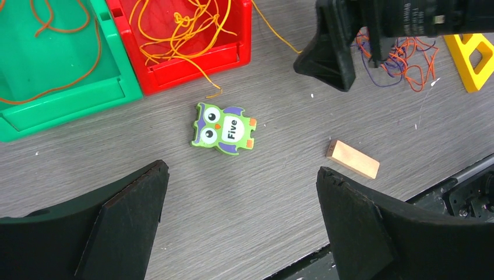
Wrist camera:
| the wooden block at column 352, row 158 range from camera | 33.1 cm. |
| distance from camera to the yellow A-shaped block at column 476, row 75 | 41.8 cm. |
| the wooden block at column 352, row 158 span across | 2.7 cm. |
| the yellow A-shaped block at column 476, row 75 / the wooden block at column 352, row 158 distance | 29.2 cm. |
